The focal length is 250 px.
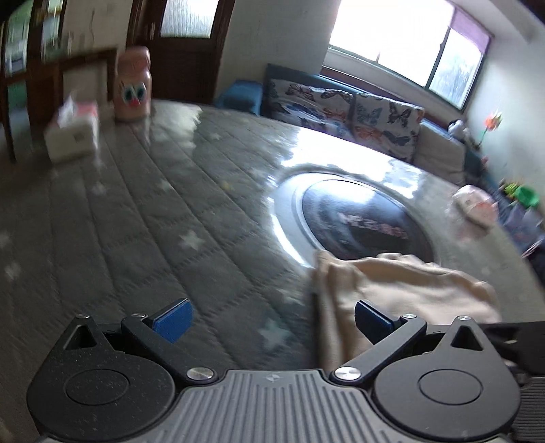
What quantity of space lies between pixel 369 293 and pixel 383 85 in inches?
108.47

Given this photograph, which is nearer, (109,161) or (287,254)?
(287,254)

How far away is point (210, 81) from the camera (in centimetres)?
171.4

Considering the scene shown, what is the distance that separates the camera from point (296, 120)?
1.484m

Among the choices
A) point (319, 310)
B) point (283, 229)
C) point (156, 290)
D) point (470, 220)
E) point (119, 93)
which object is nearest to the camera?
point (156, 290)

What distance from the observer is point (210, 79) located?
170.9 cm

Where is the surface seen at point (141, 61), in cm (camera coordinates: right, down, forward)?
(-25.6, -34.3, 34.8)

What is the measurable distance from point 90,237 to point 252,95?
51.96 inches

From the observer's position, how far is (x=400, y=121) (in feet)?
5.503

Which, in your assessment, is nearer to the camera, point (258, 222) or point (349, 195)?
point (258, 222)

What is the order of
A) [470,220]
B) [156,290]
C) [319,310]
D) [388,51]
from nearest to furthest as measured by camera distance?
[156,290] → [319,310] → [470,220] → [388,51]

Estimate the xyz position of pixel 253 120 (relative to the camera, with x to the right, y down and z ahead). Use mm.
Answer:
(-49, -276, 543)

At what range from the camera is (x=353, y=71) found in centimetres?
205.3

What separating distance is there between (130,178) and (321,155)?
353mm

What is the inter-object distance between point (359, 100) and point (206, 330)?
1.957m

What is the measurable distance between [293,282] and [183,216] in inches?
5.39

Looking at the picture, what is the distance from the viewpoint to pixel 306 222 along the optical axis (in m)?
0.315

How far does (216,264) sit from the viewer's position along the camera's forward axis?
230mm

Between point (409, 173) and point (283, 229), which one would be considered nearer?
point (283, 229)

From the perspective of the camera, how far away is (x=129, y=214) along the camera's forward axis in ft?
0.805

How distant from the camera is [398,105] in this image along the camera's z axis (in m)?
1.618

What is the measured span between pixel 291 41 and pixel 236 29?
0.433 meters

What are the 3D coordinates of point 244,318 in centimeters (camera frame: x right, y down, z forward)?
(-2.4, 6.4, 19.8)
